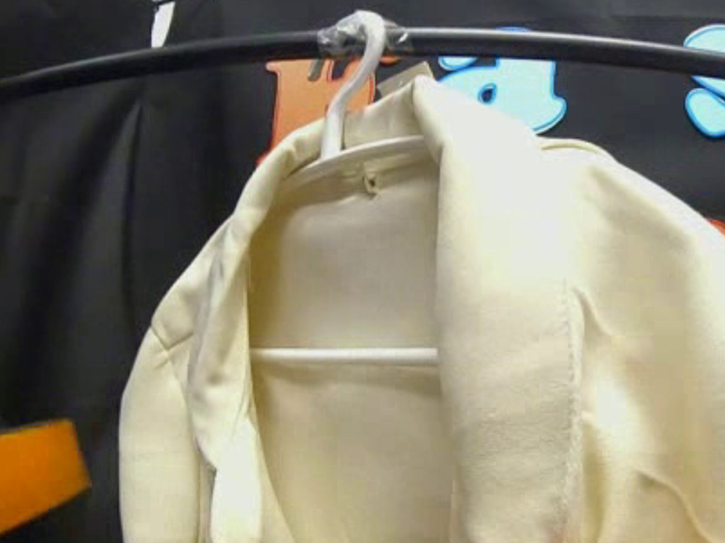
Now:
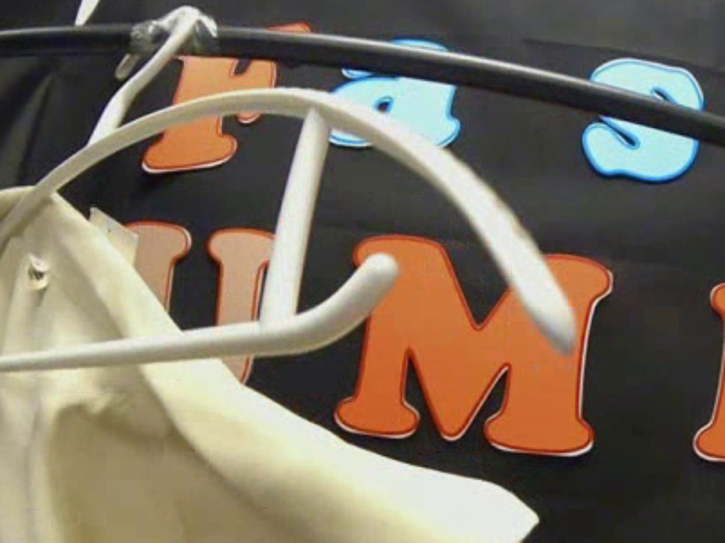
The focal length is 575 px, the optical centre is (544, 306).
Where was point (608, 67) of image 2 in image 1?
[697, 35]
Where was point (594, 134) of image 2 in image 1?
[696, 99]
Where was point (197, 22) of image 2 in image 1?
[380, 22]
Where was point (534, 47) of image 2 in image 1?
[622, 23]
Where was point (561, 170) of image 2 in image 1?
[670, 136]
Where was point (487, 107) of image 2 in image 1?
[588, 83]
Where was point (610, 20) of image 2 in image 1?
out of view
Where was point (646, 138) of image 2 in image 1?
out of view
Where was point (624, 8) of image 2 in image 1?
out of view
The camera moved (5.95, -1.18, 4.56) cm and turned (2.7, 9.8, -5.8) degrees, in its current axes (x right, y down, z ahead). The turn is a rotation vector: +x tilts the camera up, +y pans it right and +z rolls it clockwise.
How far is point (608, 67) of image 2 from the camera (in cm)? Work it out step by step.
In image 1: (697, 35)
Lens distortion: too large to triangulate
Depth by eye ~ 97.0 cm
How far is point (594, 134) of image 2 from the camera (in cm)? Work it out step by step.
In image 1: (696, 99)
Lens distortion: too large to triangulate
Depth by eye ~ 93.8 cm
